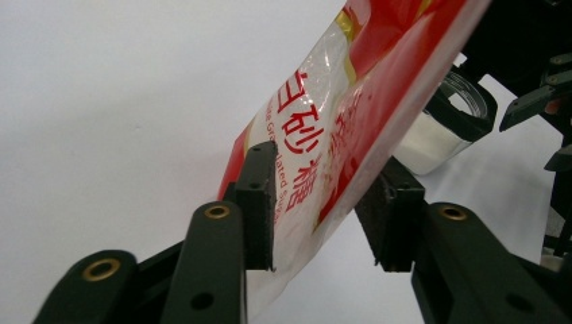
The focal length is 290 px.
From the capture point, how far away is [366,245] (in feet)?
0.789

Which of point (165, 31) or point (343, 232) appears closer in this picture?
point (343, 232)

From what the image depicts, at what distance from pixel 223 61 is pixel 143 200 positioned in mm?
160

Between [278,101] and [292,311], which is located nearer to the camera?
[278,101]

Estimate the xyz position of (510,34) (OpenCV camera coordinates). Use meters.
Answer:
(0.197, -0.112, 0.255)

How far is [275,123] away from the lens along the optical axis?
13.4 centimetres

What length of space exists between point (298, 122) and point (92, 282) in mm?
88

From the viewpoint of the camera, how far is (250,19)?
34.0 centimetres

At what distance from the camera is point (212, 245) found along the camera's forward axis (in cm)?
6.2

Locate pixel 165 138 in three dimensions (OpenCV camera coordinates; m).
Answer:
(-0.093, -0.018, 0.224)

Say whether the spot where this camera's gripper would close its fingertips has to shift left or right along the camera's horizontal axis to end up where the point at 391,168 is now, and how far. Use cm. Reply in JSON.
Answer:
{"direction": "right", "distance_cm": 2.3}

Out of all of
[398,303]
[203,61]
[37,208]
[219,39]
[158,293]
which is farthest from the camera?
[219,39]

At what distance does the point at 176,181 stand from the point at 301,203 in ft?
0.462

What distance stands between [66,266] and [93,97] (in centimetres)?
12.4

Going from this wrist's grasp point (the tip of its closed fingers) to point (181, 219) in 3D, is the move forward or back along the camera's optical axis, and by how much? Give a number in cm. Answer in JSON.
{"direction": "forward", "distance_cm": 8.4}

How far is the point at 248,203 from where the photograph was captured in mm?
78

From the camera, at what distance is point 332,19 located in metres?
0.402

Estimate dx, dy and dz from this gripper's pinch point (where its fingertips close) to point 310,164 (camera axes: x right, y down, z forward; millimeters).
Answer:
(-1, -7, -8)

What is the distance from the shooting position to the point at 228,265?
0.056 m

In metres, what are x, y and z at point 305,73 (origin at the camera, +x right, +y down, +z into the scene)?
(0.008, -0.038, 0.126)

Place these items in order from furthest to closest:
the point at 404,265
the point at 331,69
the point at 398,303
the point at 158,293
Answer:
the point at 398,303, the point at 331,69, the point at 404,265, the point at 158,293

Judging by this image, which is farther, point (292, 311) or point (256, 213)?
point (292, 311)

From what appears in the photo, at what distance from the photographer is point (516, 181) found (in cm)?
36.1

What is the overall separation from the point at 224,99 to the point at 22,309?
193 mm

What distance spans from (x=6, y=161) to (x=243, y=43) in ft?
0.734

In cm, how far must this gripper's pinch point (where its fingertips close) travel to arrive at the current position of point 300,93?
3.8

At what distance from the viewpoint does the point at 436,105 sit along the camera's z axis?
0.793ft
